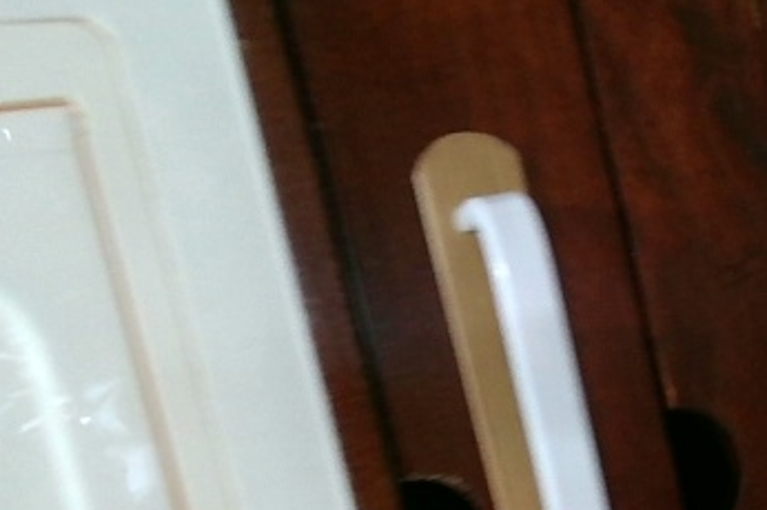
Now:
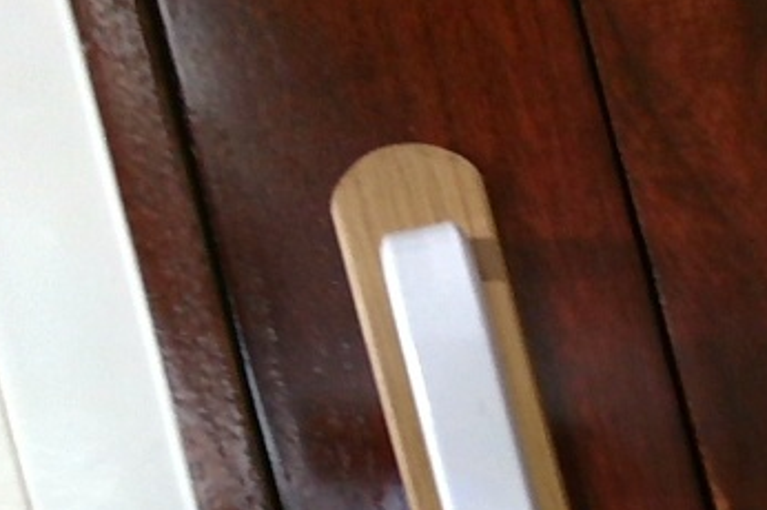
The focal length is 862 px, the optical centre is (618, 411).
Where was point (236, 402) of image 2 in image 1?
[348, 308]
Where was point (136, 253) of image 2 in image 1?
[276, 198]
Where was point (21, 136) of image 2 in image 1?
[189, 106]
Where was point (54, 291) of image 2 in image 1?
[214, 222]
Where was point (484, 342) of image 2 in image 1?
[543, 273]
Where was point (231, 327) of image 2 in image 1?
[345, 254]
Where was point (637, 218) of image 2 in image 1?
[620, 194]
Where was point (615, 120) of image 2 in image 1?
[608, 125]
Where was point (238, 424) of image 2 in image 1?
[348, 323]
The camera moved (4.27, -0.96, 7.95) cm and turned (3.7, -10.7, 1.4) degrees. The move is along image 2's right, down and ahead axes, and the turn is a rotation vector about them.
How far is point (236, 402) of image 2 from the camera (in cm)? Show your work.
Same point in image 1: (348, 308)
Lens distortion: small
Without the rotation = (348, 308) rotated by (-3.7, 10.7, -1.4) degrees = (516, 372)
Disparity in x = 516 - 236 = 280 px
Pixels from centre = 516 - 618 = -102 px
Depth = (focal length × move right - pixels from centre × move ahead) / disparity = (862 × 4.27 - (-102) × 7.95) / 280 = (3680.74 - (-810.9)) / 280 = 4491.64 / 280 = 16.0 cm
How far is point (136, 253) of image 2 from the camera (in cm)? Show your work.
Same point in image 1: (276, 198)
Lens distortion: small
Without the rotation = (276, 198) rotated by (-3.7, 10.7, -1.4) degrees = (451, 272)
Disparity in x = 451 - 136 = 315 px
Pixels from centre = 451 - 618 = -167 px
Depth = (focal length × move right - pixels from centre × move ahead) / disparity = (862 × 4.27 - (-167) × 7.95) / 315 = (3680.74 - (-1327.65)) / 315 = 5008.39 / 315 = 15.9 cm
